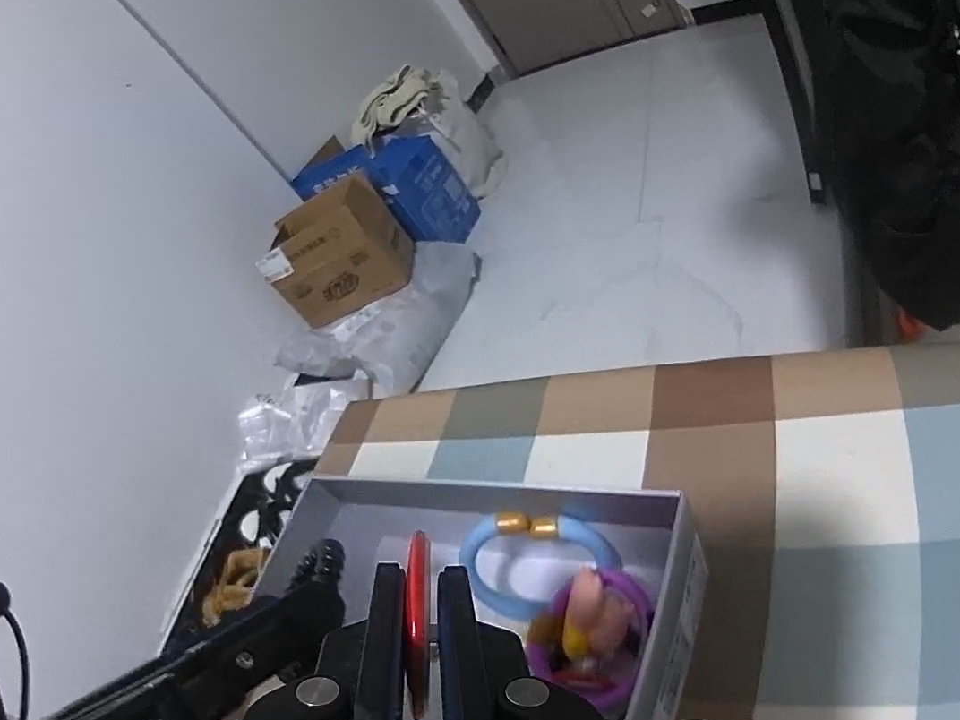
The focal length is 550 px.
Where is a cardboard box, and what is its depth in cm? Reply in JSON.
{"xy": [340, 251], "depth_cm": 105.4}
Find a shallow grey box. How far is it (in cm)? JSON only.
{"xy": [374, 518], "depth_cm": 27.8}
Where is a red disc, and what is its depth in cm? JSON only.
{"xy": [415, 606], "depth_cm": 10.3}
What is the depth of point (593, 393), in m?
0.286
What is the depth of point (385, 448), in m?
0.355
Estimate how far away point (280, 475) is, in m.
1.079
